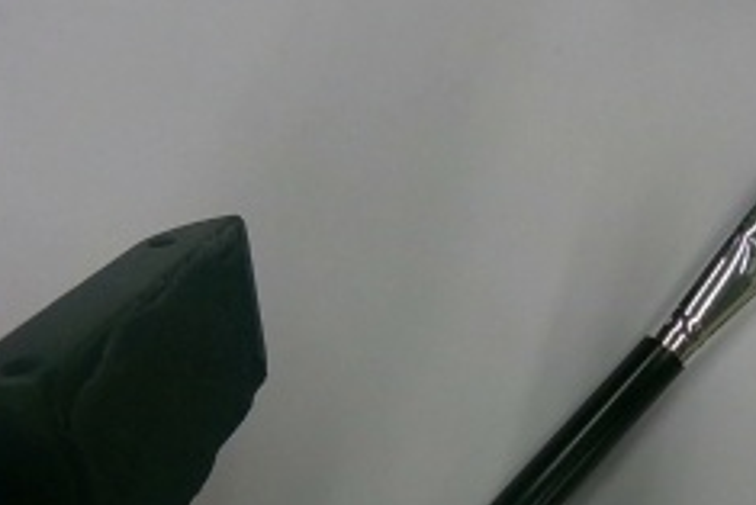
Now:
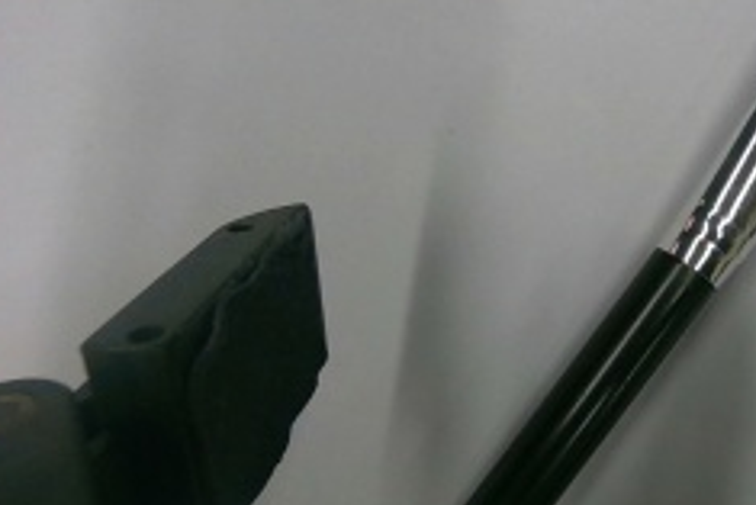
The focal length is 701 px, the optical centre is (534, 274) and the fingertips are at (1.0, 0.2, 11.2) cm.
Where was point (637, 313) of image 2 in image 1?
[625, 379]
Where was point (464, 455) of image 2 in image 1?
[474, 475]
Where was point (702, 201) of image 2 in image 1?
[679, 306]
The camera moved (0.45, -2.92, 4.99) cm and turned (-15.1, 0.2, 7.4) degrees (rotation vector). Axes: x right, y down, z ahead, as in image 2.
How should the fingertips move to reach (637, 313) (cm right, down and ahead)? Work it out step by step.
In image 1: (625, 379)
Lens distortion: small
Without the rotation = (625, 379) rotated by (15.1, -0.2, -7.4) degrees = (623, 181)
Shift in y = 181 - 313 = -132 px
Pixels from centre = 181 - 274 = -93 px
Depth = (focal length × move down - pixels from centre × move ahead) / shift = (701 × (-2.92) - (-93) × 4.99) / (-132) = (-2046.92 - (-464.07)) / (-132) = -1582.85 / (-132) = 12.0 cm
Right of the camera = (x - centre x) × depth / focal length = (637 - 534) × 12.0 / 701 = 1.8 cm
Down from the camera = (y - centre y) × depth / focal length = (313 - 274) × 12.0 / 701 = 0.7 cm
Offset = (right, down, depth) - fingertips = (1.8, 0.7, 12.0) - (1.0, 0.2, 11.2) = (0.8, 0.5, 0.8) cm
Would the fingertips close on that exact spot? maybe
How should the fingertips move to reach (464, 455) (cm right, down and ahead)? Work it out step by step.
In image 1: (474, 475)
Lens distortion: small
Without the rotation = (474, 475) rotated by (15.1, -0.2, -7.4) degrees = (488, 291)
Shift in y = 291 - 455 = -164 px
Pixels from centre = 291 - 274 = 17 px
Depth = (focal length × move down - pixels from centre × move ahead) / shift = (701 × (-2.92) - 17 × 4.99) / (-164) = (-2046.92 - 84.83) / (-164) = -2131.75 / (-164) = 13.0 cm
Right of the camera = (x - centre x) × depth / focal length = (464 - 534) × 13.0 / 701 = -1.3 cm
Down from the camera = (y - centre y) × depth / focal length = (455 - 274) × 13.0 / 701 = 3.4 cm
Offset = (right, down, depth) - fingertips = (-1.3, 3.4, 13.0) - (1.0, 0.2, 11.2) = (-2.3, 3.2, 1.8) cm
Would the fingertips close on that exact spot? no
